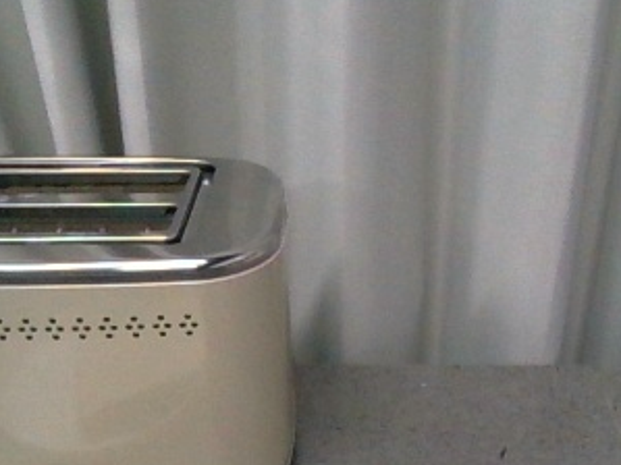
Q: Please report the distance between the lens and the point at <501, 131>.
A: Approximately 59.5 centimeters.
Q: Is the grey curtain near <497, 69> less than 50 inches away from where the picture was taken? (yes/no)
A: Yes.
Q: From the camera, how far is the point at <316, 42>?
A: Approximately 57.5 centimeters.
